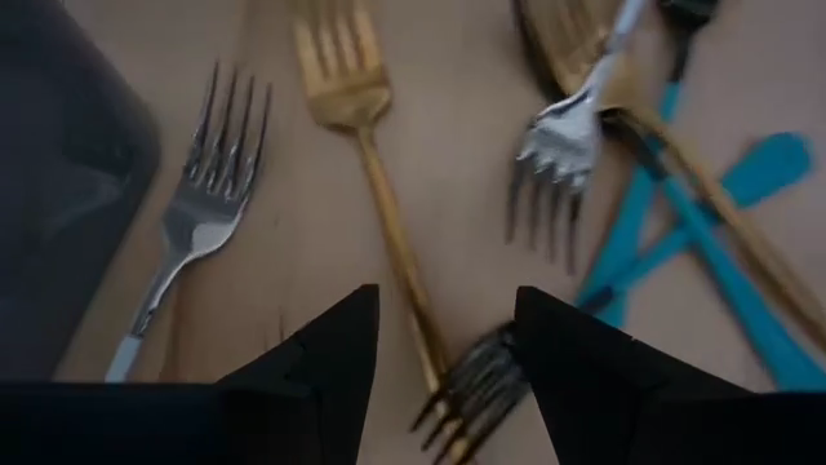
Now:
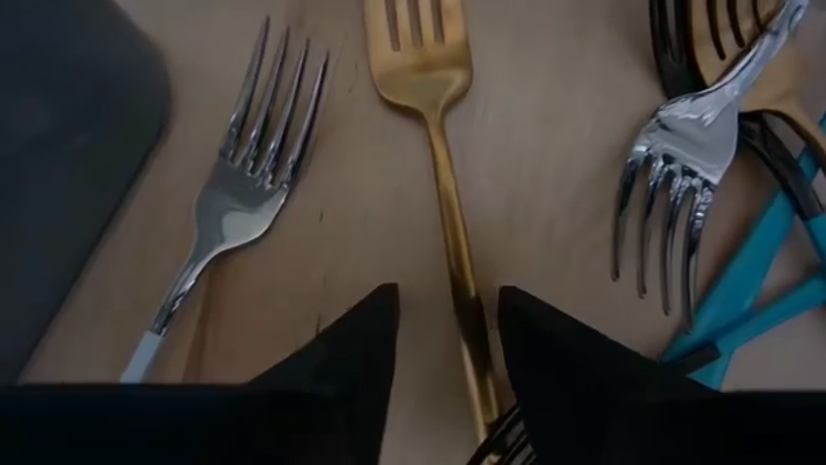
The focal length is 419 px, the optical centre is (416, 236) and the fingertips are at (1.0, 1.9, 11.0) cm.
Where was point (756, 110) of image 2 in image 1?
[610, 109]
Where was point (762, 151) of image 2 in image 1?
[620, 136]
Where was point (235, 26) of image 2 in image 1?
[189, 69]
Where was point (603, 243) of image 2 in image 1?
[502, 221]
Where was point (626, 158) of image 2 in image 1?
[516, 155]
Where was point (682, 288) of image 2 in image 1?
[567, 245]
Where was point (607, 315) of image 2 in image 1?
[518, 277]
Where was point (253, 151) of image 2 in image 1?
[212, 171]
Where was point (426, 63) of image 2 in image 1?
[352, 86]
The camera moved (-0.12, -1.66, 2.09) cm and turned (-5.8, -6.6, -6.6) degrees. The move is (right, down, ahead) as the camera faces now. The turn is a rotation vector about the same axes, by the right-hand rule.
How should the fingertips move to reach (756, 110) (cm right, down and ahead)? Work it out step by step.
Match in image 1: (610, 109)
Lens distortion: small
Corrected for the turn = (610, 109) rotated by (5.8, 6.6, 6.6) degrees = (698, 80)
Parallax in x = 698 - 756 = -58 px
Pixels from centre = 698 - 416 = 282 px
Depth = (focal length · move right - pixels from centre · move ahead) / parallax = (419 · (-0.12) - 282 · 2.09) / (-58) = (-50.28 - 589.38) / (-58) = -639.66 / (-58) = 11.0 cm
Right of the camera ≈ 9.1 cm
Down from the camera ≈ -3.4 cm
From the fingertips = (right, down, depth) - fingertips = (9.1, -3.4, 11.0) - (1.0, 1.9, 11.0) = (8.1, -5.3, 0.0) cm
Between the fingers? no
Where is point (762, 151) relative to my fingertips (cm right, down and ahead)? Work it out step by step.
Match in image 1: (620, 136)
Lens distortion: small
Corrected for the turn = (620, 136) rotated by (5.8, 6.6, 6.6) degrees = (705, 111)
Parallax in x = 705 - 762 = -57 px
Pixels from centre = 705 - 416 = 289 px
Depth = (focal length · move right - pixels from centre · move ahead) / parallax = (419 · (-0.12) - 289 · 2.09) / (-57) = (-50.28 - 604.01) / (-57) = -654.29 / (-57) = 11.5 cm
Right of the camera = (x - centre x) · depth / focal length = (762 - 416) · 11.5 / 419 = 9.5 cm
Down from the camera = (y - centre y) · depth / focal length = (151 - 236) · 11.5 / 419 = -2.3 cm
From the fingertips = (right, down, depth) - fingertips = (9.5, -2.3, 11.5) - (1.0, 1.9, 11.0) = (8.5, -4.2, 0.5) cm
Between the fingers? no
